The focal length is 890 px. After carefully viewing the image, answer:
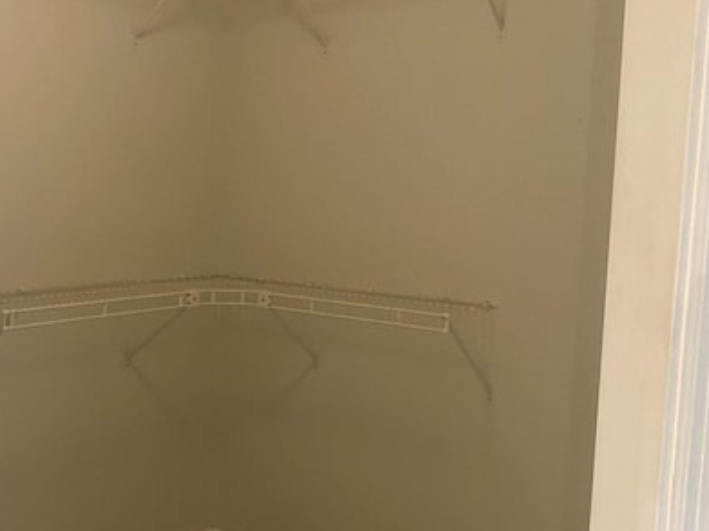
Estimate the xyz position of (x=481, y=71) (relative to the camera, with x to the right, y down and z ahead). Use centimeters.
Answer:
(39, -60, 281)

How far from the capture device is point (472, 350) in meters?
2.86

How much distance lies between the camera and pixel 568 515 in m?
2.69

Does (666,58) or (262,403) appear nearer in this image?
(666,58)

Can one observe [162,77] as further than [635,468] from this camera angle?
Yes

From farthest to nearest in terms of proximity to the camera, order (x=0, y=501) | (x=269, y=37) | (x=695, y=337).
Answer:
(x=269, y=37) > (x=0, y=501) > (x=695, y=337)

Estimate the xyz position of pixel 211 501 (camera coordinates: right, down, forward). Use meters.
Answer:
(-0.57, 0.94, 3.49)

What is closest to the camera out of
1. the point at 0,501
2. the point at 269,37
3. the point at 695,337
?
the point at 695,337

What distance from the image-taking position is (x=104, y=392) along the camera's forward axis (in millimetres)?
2999

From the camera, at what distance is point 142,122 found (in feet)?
10.1

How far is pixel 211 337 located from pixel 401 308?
2.77 feet

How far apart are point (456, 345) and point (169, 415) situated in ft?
3.70

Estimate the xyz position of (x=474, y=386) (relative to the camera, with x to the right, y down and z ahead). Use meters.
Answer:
(0.38, 0.39, 2.87)

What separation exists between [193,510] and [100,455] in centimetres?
56

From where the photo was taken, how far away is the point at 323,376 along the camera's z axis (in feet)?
10.5

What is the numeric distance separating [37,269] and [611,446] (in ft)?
7.63

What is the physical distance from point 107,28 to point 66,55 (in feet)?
0.67

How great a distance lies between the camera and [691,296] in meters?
0.69

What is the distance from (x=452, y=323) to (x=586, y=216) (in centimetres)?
56

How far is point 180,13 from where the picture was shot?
3.18 metres

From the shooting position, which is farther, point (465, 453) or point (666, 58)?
point (465, 453)

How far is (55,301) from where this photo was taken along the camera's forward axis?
2.79m

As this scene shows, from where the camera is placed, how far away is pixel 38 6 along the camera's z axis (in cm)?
266
